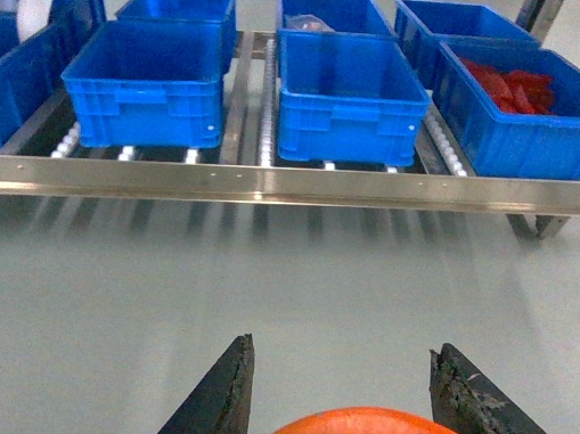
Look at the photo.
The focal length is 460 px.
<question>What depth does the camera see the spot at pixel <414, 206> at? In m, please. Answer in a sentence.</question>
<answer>The camera sees the spot at pixel <414, 206> at a depth of 1.058 m.</answer>
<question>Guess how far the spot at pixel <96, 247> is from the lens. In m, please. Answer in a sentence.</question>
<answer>The camera is separated from the spot at pixel <96, 247> by 1.294 m.</answer>
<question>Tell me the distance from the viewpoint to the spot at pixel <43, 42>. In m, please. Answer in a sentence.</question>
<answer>The distance from the camera to the spot at pixel <43, 42> is 1.179 m.</answer>
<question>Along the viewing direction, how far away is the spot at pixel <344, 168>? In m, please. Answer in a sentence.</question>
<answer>The spot at pixel <344, 168> lies at roughly 1.149 m from the camera.</answer>
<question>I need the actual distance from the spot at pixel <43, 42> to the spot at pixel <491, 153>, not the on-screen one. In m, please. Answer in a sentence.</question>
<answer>The estimated distance from the spot at pixel <491, 153> to the spot at pixel <43, 42> is 1.143 m.</answer>
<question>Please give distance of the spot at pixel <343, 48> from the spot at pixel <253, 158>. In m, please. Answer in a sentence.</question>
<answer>The actual distance between the spot at pixel <343, 48> and the spot at pixel <253, 158> is close to 0.438 m.</answer>
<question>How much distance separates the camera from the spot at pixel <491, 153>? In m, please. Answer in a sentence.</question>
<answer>The spot at pixel <491, 153> sits 1.049 m from the camera.</answer>
